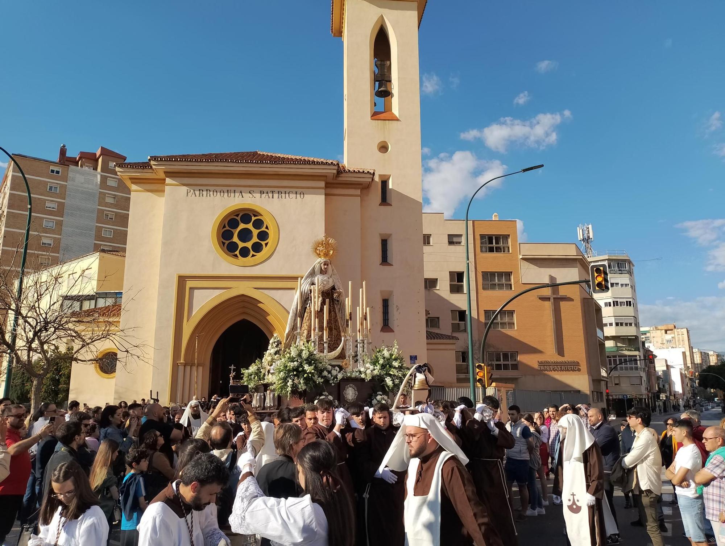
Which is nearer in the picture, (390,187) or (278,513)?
(278,513)

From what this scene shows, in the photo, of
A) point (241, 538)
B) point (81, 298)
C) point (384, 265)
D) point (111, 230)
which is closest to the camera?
point (241, 538)

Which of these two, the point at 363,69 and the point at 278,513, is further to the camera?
the point at 363,69

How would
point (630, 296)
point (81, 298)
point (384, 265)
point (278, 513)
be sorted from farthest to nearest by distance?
point (630, 296), point (384, 265), point (81, 298), point (278, 513)

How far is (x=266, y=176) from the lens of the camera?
23.7 m

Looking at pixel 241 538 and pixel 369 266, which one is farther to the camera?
pixel 369 266

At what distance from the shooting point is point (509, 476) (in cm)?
950

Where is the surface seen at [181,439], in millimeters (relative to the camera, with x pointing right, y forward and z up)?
(-2120, 6867, -1942)

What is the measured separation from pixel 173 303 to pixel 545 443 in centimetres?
1468

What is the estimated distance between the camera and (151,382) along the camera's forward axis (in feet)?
70.1

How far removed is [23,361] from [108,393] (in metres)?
10.1

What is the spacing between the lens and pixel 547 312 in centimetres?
3962

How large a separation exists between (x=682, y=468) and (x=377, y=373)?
8787mm

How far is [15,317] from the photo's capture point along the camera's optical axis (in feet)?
45.4

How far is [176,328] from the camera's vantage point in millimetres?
21859

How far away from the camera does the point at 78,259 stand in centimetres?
3912

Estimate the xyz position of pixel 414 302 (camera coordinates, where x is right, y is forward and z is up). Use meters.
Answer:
(2.15, 24.31, -1.22)

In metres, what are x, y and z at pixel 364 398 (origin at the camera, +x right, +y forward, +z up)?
(0.06, 14.28, -3.05)

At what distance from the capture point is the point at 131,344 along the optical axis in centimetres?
2084

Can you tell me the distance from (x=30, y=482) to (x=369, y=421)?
13.6 feet

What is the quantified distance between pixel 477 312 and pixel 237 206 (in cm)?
2138

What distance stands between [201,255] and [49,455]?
16.2 metres

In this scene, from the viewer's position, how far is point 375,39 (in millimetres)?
27766
